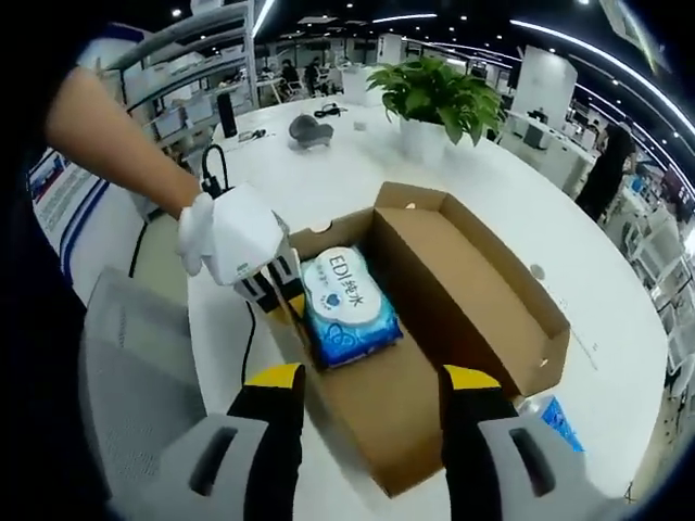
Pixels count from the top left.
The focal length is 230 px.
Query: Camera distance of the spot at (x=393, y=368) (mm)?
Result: 254
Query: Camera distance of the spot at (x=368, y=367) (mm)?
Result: 254
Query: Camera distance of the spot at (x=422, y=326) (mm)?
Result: 273
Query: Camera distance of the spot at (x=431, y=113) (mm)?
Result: 463
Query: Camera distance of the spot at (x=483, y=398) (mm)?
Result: 68
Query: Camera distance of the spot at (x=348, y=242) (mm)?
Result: 314
